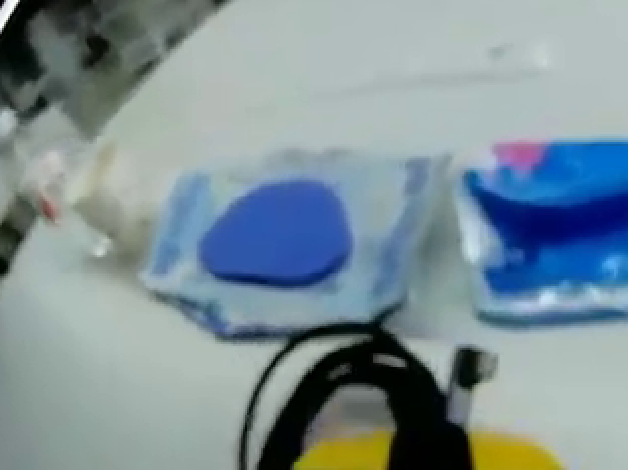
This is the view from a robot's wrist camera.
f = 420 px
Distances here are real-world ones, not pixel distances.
> Length of the straight line joining the spot at pixel (235, 283) and the spot at pixel (255, 174)?
3.3 inches
> Which one is deeper in the image, the spot at pixel (579, 99) or the spot at pixel (255, 174)?
the spot at pixel (255, 174)
> Find the distance between the spot at pixel (273, 305) and the camera.
9.0 inches
